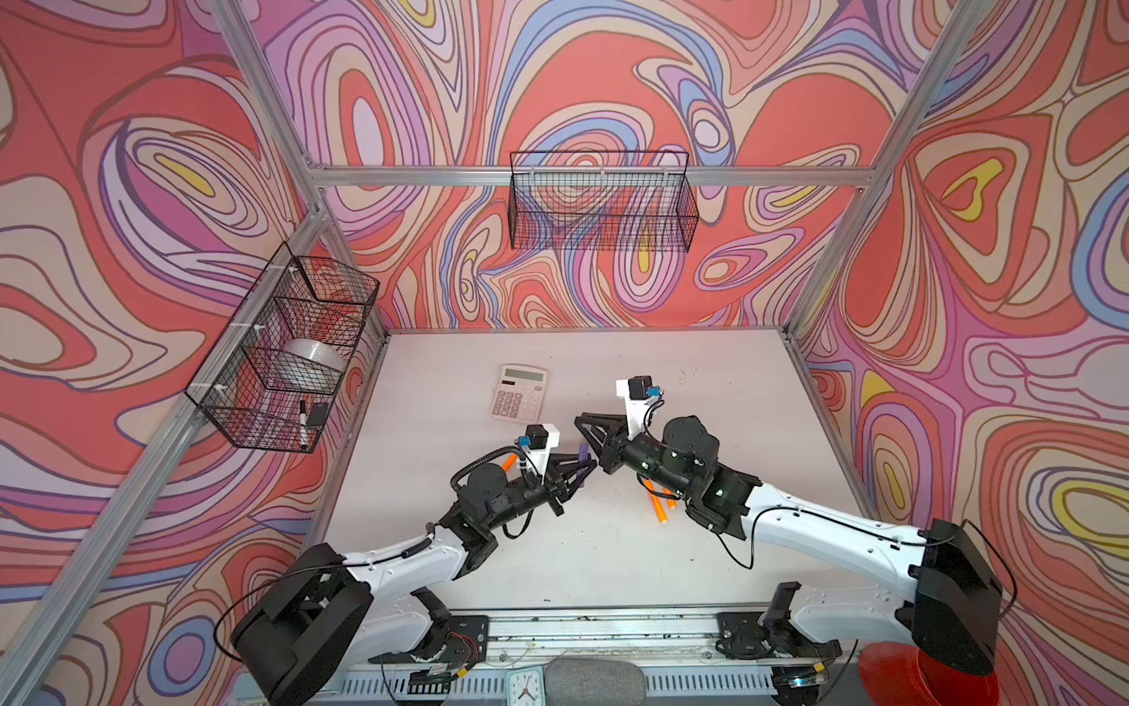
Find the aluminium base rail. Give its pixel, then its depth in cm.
(664, 636), 76.0 cm
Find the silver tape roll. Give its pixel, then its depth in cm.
(323, 355), 74.6 cm
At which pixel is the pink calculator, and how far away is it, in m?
(517, 396), 1.063 m
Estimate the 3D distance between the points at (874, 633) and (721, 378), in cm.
68.0
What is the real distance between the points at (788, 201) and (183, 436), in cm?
122.7
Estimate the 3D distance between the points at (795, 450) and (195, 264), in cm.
119.1
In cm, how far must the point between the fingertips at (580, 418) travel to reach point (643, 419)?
11.2
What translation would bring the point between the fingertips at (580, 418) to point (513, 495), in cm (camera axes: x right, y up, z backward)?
-10.6, -11.8, 4.0
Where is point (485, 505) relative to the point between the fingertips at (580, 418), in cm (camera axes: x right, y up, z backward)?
-13.8, -11.4, 9.8
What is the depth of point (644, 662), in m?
0.723
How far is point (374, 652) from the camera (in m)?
0.553
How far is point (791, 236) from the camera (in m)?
1.081
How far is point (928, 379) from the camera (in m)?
0.803
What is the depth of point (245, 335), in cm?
69.7
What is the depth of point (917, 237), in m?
0.838
